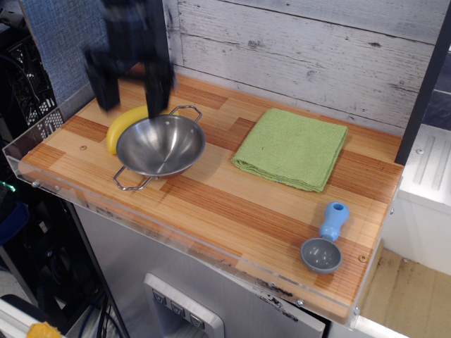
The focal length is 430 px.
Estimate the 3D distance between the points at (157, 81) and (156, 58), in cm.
2.5
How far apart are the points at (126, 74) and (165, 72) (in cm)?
4.2
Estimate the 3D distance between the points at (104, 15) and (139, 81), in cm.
7.1
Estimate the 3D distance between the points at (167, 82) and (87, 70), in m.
0.091
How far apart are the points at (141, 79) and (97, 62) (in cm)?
5.1
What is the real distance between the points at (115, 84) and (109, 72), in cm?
2.7
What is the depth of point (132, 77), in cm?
43.1
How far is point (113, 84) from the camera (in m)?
0.460
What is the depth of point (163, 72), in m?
0.418
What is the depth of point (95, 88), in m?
0.443
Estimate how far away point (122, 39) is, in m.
0.403
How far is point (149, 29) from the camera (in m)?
0.427
